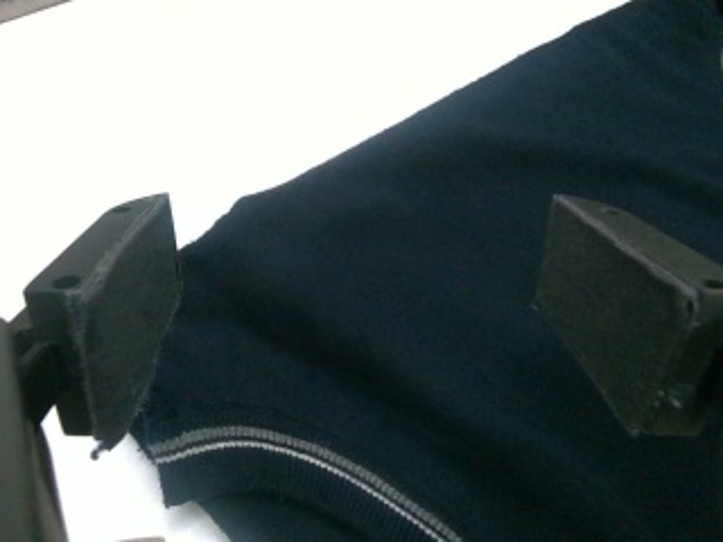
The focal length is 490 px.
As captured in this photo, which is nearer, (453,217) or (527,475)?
(527,475)

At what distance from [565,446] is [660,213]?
0.154 m

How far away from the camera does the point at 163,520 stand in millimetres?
175

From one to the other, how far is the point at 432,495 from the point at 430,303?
0.083m

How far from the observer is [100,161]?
259mm

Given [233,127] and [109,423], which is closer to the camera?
[109,423]

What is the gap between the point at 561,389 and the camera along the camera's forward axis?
0.222 m

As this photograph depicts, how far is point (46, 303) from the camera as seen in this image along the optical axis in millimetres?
68

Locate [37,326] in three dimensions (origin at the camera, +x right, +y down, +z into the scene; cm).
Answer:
(-4.8, 0.8, 6.9)

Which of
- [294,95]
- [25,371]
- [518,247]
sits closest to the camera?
[25,371]

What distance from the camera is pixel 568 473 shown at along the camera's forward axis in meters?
0.204

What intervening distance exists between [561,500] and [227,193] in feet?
0.693

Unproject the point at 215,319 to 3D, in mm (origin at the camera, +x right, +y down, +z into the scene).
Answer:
(-64, 21, 211)

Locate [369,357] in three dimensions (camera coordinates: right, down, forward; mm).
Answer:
(3, 38, 213)

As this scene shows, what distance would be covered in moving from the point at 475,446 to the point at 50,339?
0.172 metres

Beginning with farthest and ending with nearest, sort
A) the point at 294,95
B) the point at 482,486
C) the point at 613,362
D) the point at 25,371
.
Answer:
the point at 294,95, the point at 482,486, the point at 613,362, the point at 25,371

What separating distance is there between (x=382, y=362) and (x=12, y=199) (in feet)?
0.671

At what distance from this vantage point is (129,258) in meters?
0.083

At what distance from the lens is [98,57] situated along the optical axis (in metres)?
0.320

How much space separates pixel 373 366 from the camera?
0.212 meters

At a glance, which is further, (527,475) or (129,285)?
(527,475)

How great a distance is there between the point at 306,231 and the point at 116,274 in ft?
0.539

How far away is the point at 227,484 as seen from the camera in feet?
0.574
